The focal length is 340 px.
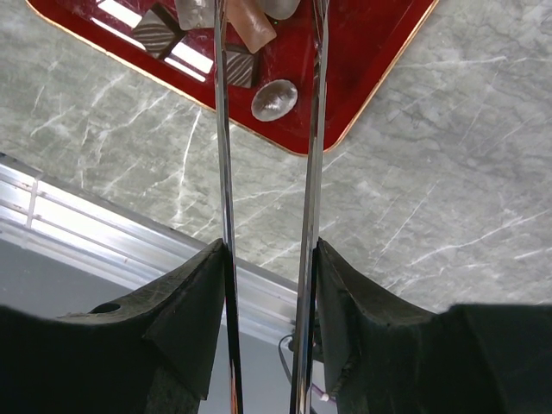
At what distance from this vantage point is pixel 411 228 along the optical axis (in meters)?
0.32

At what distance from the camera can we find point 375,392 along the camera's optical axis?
6.1cm

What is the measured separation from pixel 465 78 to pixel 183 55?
20.6cm

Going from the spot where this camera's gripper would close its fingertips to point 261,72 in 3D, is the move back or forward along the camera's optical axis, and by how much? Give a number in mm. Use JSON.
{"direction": "forward", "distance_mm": 98}

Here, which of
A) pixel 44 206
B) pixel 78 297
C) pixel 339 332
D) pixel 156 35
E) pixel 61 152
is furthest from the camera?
pixel 78 297

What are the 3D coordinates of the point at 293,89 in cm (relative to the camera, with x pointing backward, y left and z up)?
(-23.7, -0.8, 8.1)

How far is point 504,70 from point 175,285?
27.2cm

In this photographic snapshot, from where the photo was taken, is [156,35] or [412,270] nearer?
[156,35]

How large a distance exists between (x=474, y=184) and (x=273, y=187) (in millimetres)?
175

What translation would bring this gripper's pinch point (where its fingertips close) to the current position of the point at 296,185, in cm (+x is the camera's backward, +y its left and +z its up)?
(-15.0, -1.7, 3.6)

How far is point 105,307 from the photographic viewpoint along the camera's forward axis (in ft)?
0.26

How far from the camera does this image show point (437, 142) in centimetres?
27.4

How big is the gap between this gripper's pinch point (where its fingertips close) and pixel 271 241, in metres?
0.18

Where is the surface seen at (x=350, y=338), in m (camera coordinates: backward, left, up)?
(-0.070, -0.014, -0.027)

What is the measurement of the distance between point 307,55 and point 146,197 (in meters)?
0.19

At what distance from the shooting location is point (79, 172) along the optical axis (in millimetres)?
300

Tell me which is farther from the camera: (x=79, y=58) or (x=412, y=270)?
(x=412, y=270)

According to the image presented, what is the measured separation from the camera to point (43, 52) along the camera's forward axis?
24.9 cm

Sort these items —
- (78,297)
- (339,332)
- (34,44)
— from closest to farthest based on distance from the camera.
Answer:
(339,332)
(34,44)
(78,297)

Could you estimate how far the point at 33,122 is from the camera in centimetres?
27.7

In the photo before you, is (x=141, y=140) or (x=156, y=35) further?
(x=141, y=140)

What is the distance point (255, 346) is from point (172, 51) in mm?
335

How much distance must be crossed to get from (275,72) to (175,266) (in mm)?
219

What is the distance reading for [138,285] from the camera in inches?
14.51

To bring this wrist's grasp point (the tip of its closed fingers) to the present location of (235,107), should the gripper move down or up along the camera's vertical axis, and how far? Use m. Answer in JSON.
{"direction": "up", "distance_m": 0.092}

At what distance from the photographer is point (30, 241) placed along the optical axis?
34.1 cm

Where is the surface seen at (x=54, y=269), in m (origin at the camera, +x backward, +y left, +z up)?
(-0.359, 0.244, -0.069)
